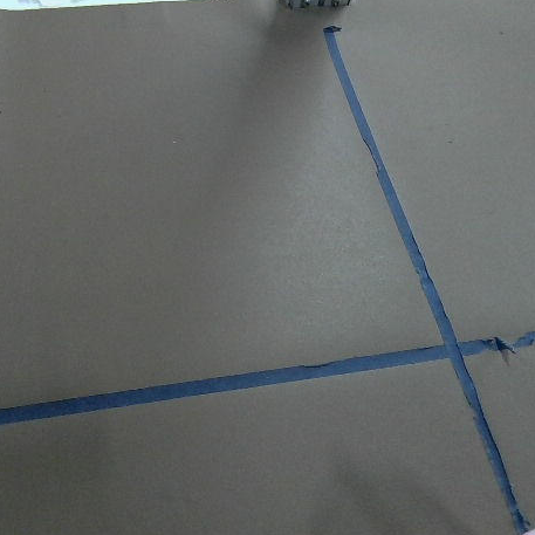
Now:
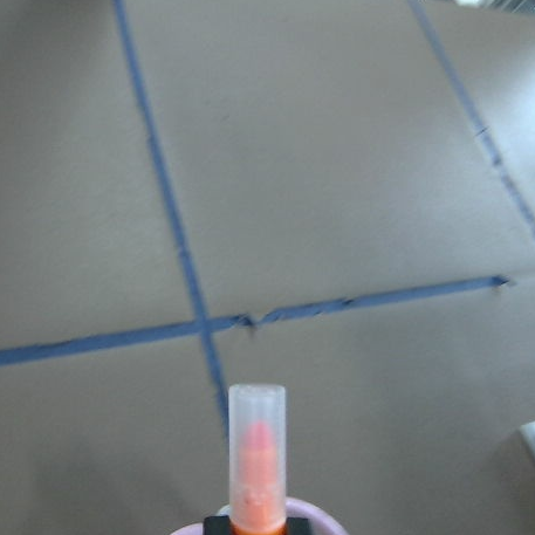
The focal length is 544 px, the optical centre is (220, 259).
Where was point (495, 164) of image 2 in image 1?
out of view
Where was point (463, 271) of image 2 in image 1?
out of view
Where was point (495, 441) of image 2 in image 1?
out of view
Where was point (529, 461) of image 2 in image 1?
out of view
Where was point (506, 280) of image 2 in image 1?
out of view
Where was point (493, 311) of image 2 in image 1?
out of view
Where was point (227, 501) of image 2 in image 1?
out of view
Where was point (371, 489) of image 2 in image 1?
out of view
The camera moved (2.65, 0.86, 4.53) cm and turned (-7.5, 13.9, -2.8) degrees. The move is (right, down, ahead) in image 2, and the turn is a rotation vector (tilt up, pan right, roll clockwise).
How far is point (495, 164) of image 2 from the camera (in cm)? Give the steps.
Same point in image 1: out of view, so can't triangulate
Estimated depth: about 48.0 cm
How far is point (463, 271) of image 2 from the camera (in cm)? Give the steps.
Same point in image 1: out of view, so can't triangulate
Estimated depth: about 42.5 cm
